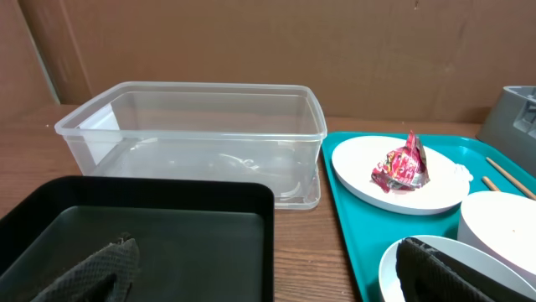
If you faced the camera, which of your ears, left or right, would be nearer to the wrapper?
A: right B: left
Answer: B
On which side of the wrapper, right or left as the camera sees it, should a brace go so it doesn't tip when the gripper pushes it sideways?
A: right B: left
Answer: A
